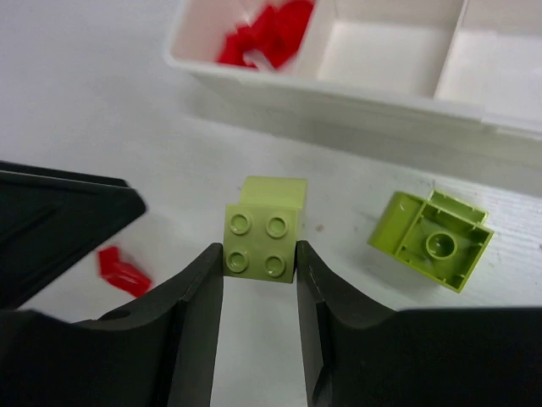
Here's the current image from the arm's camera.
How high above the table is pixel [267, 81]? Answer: Its height is 6.3 centimetres.
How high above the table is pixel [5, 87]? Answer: It's 0.0 centimetres up.
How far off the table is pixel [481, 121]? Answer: Its height is 6.1 centimetres.
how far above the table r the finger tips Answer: The tips are 9.1 centimetres up.
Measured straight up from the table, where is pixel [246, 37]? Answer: It's 2.6 centimetres up.
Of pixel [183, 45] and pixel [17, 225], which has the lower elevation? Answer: Pixel [183, 45] is lower.
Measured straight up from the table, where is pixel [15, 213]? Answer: It's 14.6 centimetres up.
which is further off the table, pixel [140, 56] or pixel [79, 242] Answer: Pixel [79, 242] is higher.
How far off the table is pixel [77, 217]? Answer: Its height is 13.0 centimetres.
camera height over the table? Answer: The camera is at 23.0 centimetres.
